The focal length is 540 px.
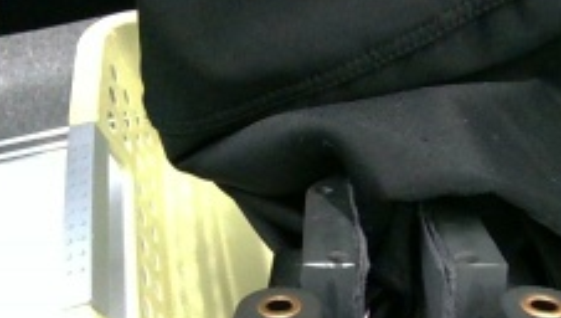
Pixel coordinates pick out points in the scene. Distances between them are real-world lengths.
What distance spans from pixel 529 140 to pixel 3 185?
29.4 cm

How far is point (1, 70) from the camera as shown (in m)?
1.369

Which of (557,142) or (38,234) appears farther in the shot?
(38,234)

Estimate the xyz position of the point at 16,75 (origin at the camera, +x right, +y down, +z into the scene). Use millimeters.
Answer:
(-617, -194, 1344)

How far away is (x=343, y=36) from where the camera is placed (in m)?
0.090

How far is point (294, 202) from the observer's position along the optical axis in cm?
10.6

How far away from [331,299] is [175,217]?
214 mm

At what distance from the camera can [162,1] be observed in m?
0.095

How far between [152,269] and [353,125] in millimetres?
170

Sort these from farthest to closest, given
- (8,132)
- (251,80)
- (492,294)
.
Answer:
1. (8,132)
2. (251,80)
3. (492,294)

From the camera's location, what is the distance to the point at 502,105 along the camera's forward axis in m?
0.093

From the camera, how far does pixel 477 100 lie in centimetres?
9.2

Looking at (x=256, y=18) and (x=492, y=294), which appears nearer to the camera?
(x=492, y=294)

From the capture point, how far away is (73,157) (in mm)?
209

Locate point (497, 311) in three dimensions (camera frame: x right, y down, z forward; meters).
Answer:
(0.028, 0.020, 0.067)

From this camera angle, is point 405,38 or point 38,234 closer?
point 405,38

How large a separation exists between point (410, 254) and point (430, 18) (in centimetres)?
3.9

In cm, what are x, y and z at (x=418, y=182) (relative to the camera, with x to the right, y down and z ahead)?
(2.2, 0.4, 8.4)

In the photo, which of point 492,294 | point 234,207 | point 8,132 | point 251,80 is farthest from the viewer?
point 8,132

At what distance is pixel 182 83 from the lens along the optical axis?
9.7 centimetres

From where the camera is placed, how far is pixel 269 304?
0.071 metres

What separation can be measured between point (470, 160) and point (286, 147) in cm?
3.1
